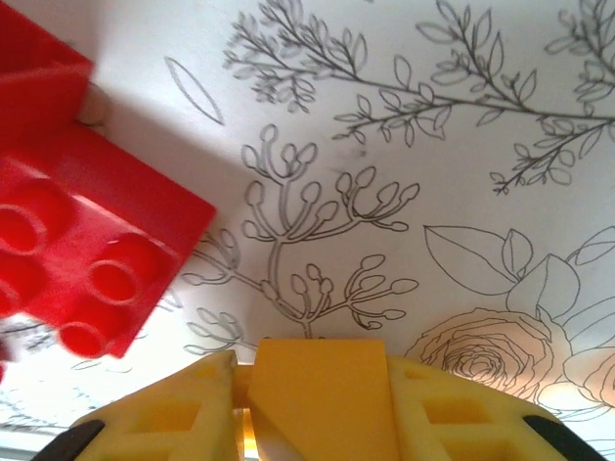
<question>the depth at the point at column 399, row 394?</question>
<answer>around 0.071 m</answer>
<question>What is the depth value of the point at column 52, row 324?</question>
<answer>around 0.072 m</answer>
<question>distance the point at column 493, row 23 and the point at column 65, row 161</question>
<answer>around 0.074 m</answer>
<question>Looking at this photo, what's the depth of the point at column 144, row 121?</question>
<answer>around 0.072 m</answer>
